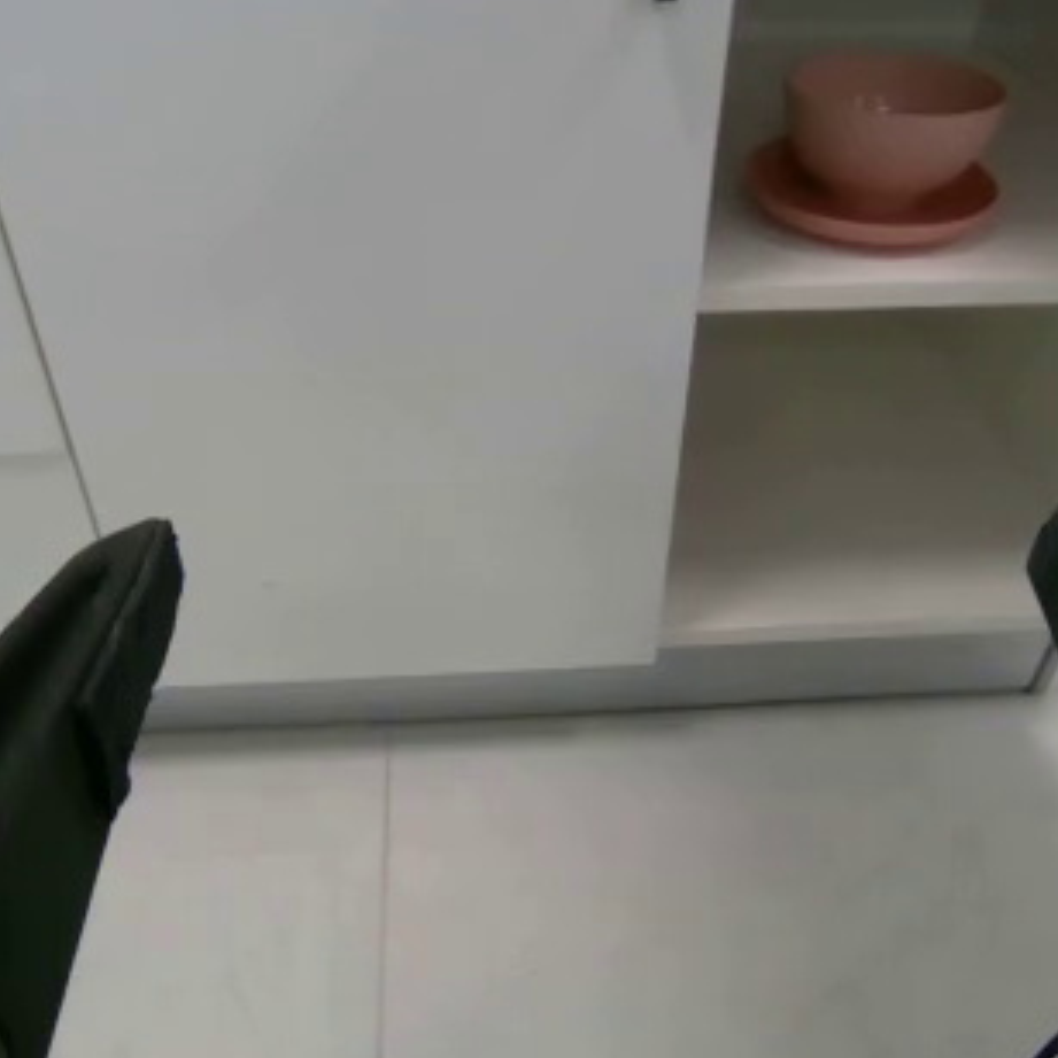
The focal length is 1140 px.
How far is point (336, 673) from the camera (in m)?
0.842
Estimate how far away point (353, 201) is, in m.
0.621
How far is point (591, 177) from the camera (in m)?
0.622
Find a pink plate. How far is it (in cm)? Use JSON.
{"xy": [794, 198], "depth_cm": 76.2}
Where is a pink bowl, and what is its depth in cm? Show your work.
Pixel: (877, 156)
Opposite edges: (790, 132), (994, 132)
Size in pixels = 994 − 790 = 204 px
Physical size ≈ 13.0 cm
Depth = focal length × physical size ÷ size in pixels = 1140 × 13.0 ÷ 204 = 72.6 cm
